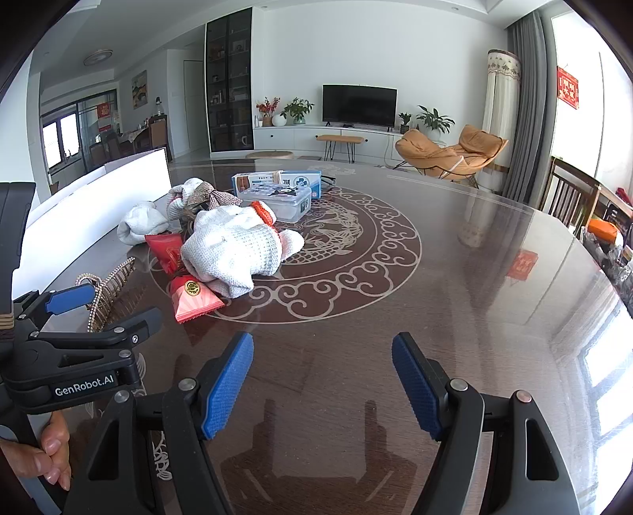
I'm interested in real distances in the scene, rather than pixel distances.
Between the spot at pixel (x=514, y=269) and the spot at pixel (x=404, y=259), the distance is 16.3 cm.
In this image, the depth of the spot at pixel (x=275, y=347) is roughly 16.7 cm.
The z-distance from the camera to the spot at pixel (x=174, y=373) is 14.2 cm.
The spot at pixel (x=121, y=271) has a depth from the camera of 19.5 cm.
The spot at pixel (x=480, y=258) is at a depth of 26.2 cm.
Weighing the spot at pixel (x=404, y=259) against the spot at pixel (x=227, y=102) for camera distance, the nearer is the spot at pixel (x=404, y=259).
